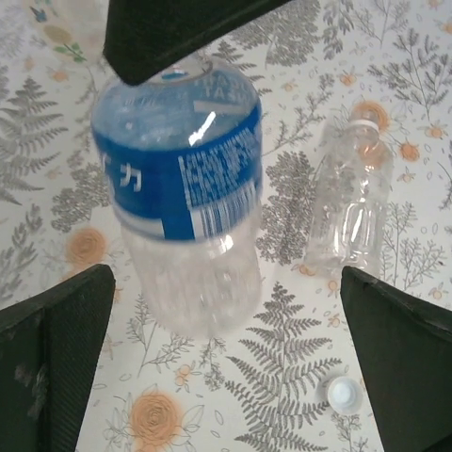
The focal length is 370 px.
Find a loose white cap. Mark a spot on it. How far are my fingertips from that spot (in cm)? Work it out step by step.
Where the fingertips would meet: pixel (225, 273), depth: about 14.9 cm
Loose white cap: pixel (344, 394), depth: about 32.2 cm
Forward = object depth - fingertip depth = 32.2 - 14.9 = 17.3 cm
Right of the fingertips: about 10.6 cm
Down from the fingertips: about 12.8 cm
Distance = sqrt(forward^2 + right^2 + down^2) = sqrt(17.3^2 + 10.6^2 + 12.8^2) = 24.0 cm
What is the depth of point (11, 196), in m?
0.388
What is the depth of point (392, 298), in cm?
10.3
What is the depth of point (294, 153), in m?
0.388
